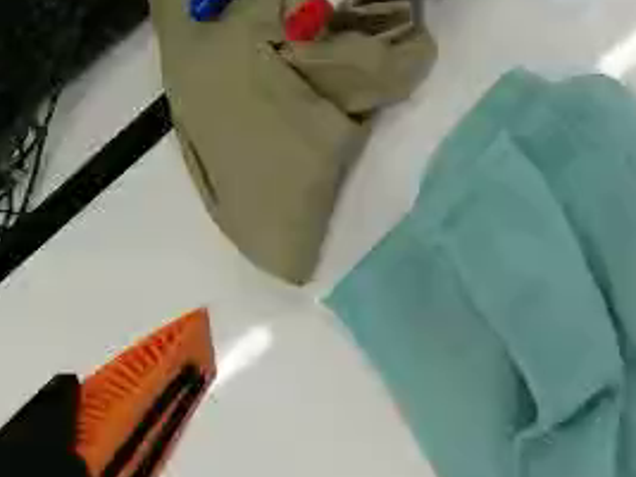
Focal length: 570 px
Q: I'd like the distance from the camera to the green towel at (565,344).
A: 250 millimetres
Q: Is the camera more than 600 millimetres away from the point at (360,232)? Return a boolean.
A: false
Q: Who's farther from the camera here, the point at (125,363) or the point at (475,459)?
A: the point at (475,459)
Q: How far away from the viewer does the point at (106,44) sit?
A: 490 millimetres
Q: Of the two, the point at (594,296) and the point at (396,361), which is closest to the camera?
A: the point at (594,296)
